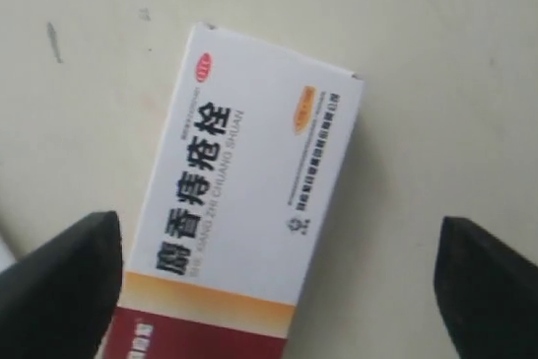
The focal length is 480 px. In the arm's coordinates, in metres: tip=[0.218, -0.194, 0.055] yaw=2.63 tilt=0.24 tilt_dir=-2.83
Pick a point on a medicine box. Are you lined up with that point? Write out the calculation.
Medicine box: pixel (248, 221)
Where the gripper would land: (266, 198)
Gap right in the picture ≈ -0.006 m
Gap up in the picture ≈ -0.008 m
Picture right, in the arm's axes = (cos(yaw), sin(yaw)) = (cos(2.63), sin(2.63)) = (-0.872, 0.490)
Picture up, in the arm's axes = (-sin(yaw), cos(yaw)) = (-0.490, -0.872)
Move = gap right · picture right + gap up · picture up = -0.006 · (-0.872, 0.490) + (-0.008) · (-0.490, -0.872) = (0.009, 0.004) m
New position = tip + move = (0.218, -0.194) + (0.009, 0.004) = (0.227, -0.190) m
Distance to move = √(0.009² + 0.004²) = 0.010 m
Lined up (within 0.02 m)? 0.010 < 0.02, so yes
